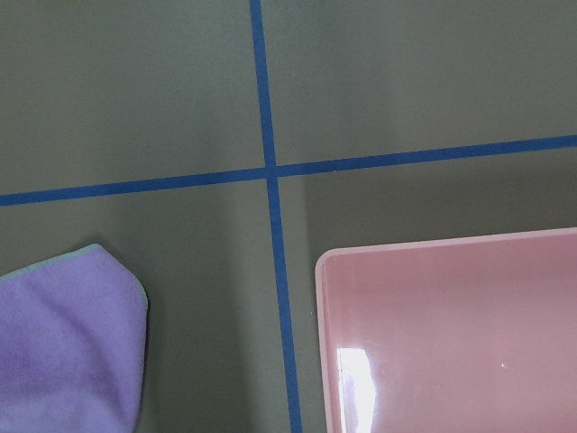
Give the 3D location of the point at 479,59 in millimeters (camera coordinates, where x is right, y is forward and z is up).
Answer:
(168, 370, 138)

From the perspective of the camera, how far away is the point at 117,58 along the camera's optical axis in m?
0.38

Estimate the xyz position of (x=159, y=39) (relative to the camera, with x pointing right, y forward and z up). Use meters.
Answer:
(-0.118, 0.377, 0.159)

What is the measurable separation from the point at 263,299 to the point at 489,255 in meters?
0.20

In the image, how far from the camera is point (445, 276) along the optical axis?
36.6 centimetres

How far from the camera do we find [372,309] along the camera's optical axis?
1.207ft

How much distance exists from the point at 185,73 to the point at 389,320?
0.29 meters

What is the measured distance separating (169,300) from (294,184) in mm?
155

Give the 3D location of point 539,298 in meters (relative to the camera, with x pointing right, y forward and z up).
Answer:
(0.218, 0.363, -0.072)

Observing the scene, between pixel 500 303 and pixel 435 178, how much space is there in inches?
4.86

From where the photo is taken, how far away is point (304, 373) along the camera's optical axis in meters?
0.37

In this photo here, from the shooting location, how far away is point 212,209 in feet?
1.23

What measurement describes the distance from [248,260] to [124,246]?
113 mm

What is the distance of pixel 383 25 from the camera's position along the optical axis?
37.2 cm

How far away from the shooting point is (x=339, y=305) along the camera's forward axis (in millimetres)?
369

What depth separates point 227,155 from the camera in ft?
1.23

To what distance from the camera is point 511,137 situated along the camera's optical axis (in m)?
0.37

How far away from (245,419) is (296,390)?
2.07 inches
